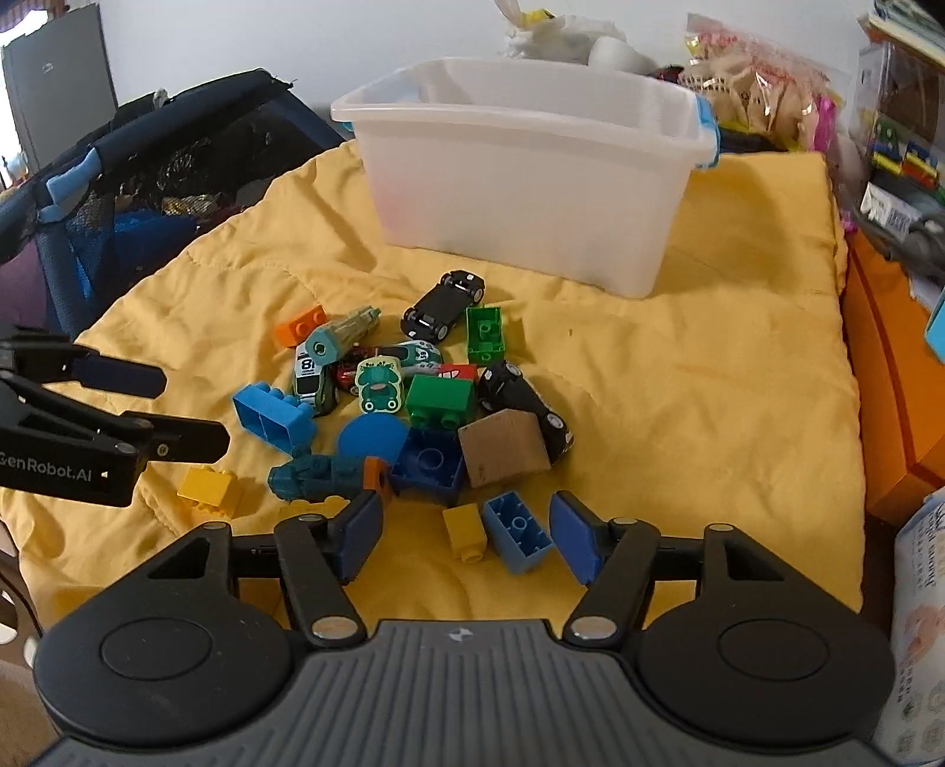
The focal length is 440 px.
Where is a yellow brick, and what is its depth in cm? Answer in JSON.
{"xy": [464, 525], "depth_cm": 18.4}
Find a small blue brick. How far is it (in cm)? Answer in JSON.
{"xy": [517, 536], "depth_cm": 17.6}
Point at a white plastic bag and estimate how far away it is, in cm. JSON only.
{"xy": [536, 35], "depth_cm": 47.4}
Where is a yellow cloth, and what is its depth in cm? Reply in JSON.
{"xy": [707, 400], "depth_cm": 23.2}
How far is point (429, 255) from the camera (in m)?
0.35
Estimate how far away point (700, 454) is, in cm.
21.3
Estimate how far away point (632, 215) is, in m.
0.26
